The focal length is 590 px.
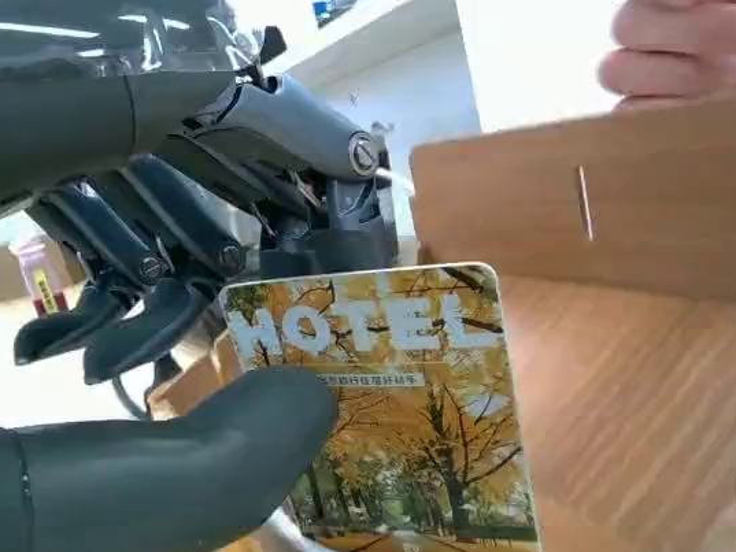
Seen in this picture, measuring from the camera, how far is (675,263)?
0.664ft

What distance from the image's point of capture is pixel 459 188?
0.275 m

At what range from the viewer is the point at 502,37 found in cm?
35.3

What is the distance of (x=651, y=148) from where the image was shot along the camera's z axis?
19.7cm

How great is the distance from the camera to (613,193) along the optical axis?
21.3cm

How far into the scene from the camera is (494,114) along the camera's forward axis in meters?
0.356

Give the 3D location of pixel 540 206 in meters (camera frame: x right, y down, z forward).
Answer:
(0.068, -0.028, 0.240)

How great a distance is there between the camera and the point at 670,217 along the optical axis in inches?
7.82

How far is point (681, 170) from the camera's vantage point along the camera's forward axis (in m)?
0.191

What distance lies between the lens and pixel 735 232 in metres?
0.184
